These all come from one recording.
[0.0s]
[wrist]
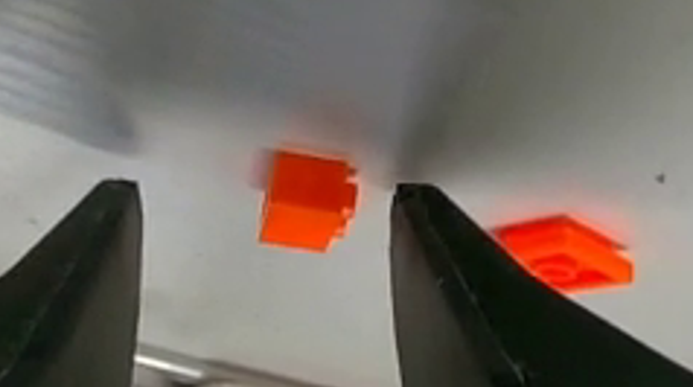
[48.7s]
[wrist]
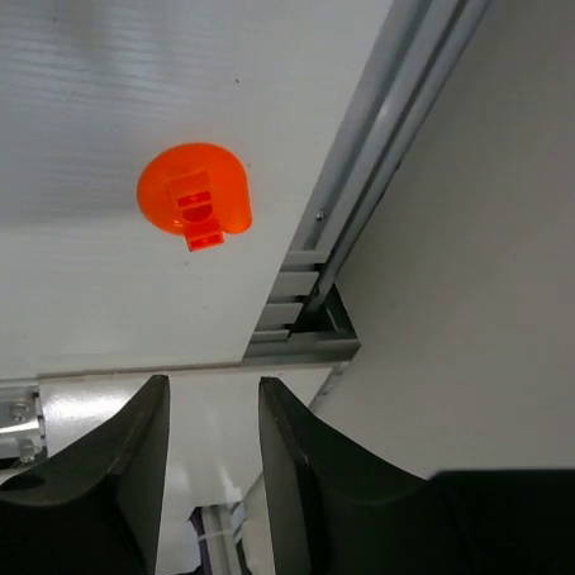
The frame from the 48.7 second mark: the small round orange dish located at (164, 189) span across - 5 cm.
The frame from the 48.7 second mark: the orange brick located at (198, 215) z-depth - 21 cm.
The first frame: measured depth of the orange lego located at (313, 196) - 15 cm.
